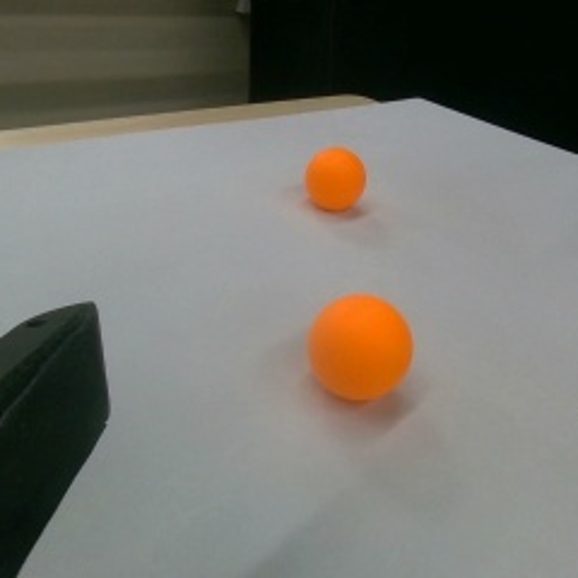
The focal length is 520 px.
In this image, the depth of the orange ball located at x=362, y=338 is roughly 7 inches.
